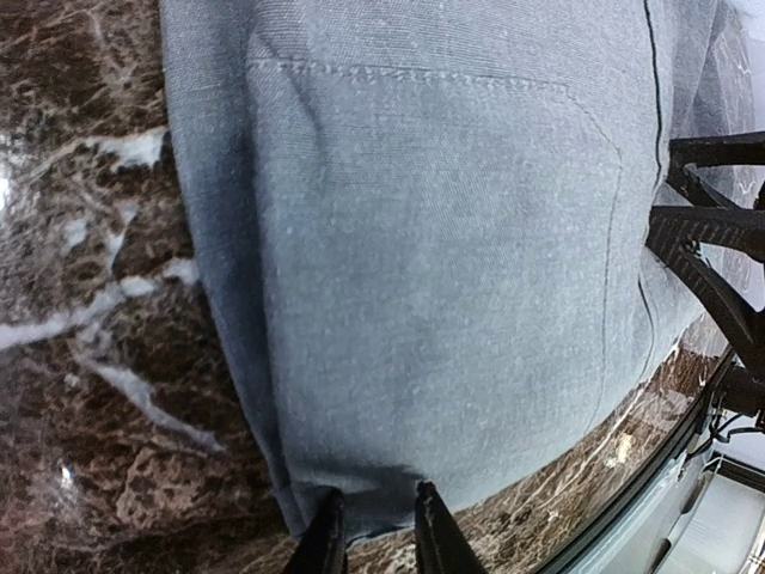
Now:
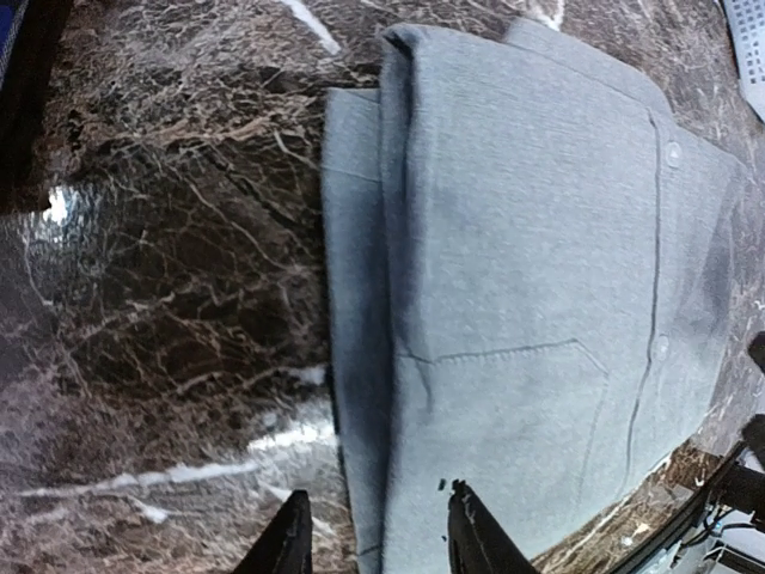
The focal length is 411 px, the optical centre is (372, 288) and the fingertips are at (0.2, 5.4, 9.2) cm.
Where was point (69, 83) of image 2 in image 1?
out of view
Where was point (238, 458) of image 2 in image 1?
[35, 312]
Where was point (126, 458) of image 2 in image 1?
out of view
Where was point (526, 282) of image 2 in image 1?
out of view
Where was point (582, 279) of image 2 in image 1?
[562, 4]
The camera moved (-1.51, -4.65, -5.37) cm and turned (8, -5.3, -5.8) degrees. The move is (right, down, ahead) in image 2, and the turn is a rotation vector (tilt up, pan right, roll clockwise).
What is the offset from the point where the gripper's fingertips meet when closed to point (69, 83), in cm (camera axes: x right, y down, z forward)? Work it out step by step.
In image 1: out of view, so can't triangulate
Estimated depth ≈ 8.2 cm
Right of the camera ≈ -8.4 cm
Down from the camera ≈ -5.7 cm
Offset = (right, down, depth) - fingertips = (-8.4, -5.7, 8.2) - (0.2, 5.4, 9.2) = (-8.6, -11.1, -1.0) cm
Is that point where the fingertips would close? no
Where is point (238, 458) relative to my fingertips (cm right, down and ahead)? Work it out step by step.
In image 1: (35, 312)
Lens distortion: too large to triangulate
Estimated depth ≈ 11.6 cm
Right of the camera ≈ -4.2 cm
Down from the camera ≈ 5.3 cm
Offset = (right, down, depth) - fingertips = (-4.2, 5.3, 11.6) - (0.2, 5.4, 9.2) = (-4.4, -0.1, 2.4) cm
Is that point where the fingertips would close? no
